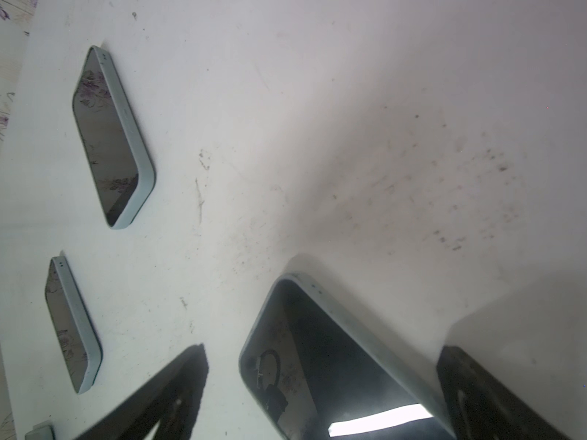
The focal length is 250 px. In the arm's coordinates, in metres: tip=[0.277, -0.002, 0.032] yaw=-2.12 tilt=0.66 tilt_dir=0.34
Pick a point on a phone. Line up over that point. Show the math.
Phone: pixel (111, 139)
Where the gripper would land: (339, 335)
Offset right in the picture ~ -0.212 m
Offset up in the picture ~ 0.103 m
Picture right, in the arm's axes = (cos(yaw), sin(yaw)) = (cos(-2.12), sin(-2.12)) = (-0.522, -0.853)
Picture up, in the arm's axes = (-sin(yaw), cos(yaw)) = (0.853, -0.522)
Move = offset right * picture right + offset up * picture up = -0.212 * (-0.522, -0.853) + 0.103 * (0.853, -0.522) = (0.199, 0.127) m
New position = tip + move = (0.277, -0.002) + (0.199, 0.127) = (0.476, 0.125) m
Distance to move = sqrt(0.199**2 + 0.127**2) = 0.236 m
Lined up to begin with (within 0.02 m)? 0.236 >= 0.02, so no
